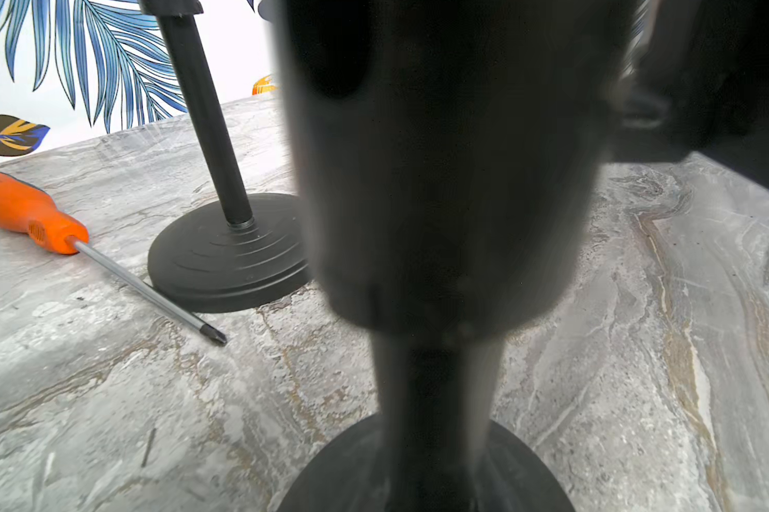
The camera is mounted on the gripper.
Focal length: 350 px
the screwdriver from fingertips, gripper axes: 26.9 centimetres left, 1.4 centimetres up, 16.2 centimetres forward
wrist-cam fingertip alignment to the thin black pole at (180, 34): 12.0 centimetres left, 10.4 centimetres up
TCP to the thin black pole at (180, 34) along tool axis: 12.9 centimetres
